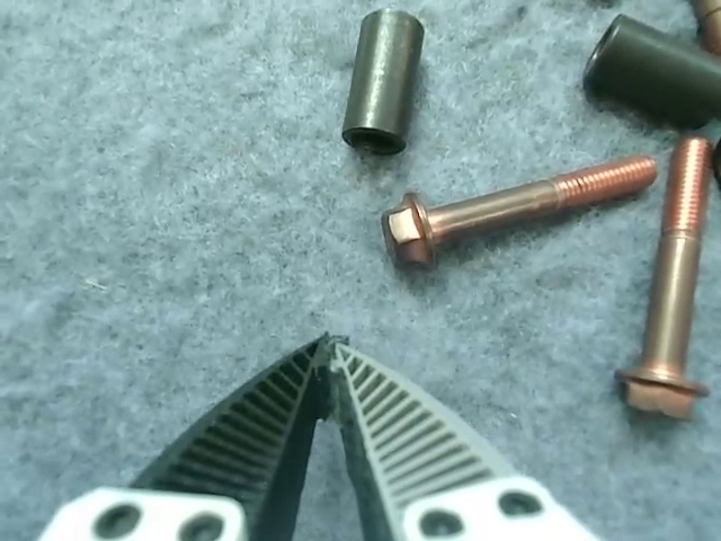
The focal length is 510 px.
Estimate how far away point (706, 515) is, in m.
0.130
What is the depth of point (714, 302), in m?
0.136
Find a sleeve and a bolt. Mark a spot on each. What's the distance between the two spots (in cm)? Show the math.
Sleeve: at (384, 80), depth ≈ 13.3 cm
Bolt: at (514, 206), depth ≈ 13.3 cm
Difference in the image plane ≈ 4.7 cm
Depth difference = 13.3 - 13.3 = 0.0 cm
Straight-line distance = √(difference in the image plane² + depth difference²) = √(4.7² + 0.0²) = 4.7 cm
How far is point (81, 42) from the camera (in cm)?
15.4
